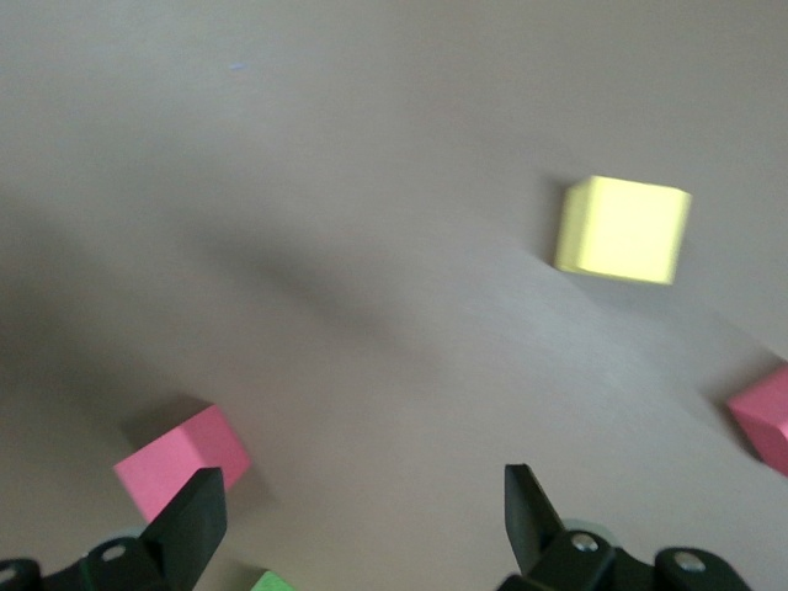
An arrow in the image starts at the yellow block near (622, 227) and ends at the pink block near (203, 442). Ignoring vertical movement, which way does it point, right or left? Left.
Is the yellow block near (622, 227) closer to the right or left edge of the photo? Right.
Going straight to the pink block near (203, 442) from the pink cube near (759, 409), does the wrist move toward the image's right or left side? Left.
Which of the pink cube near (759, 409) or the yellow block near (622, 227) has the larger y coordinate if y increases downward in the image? The pink cube.
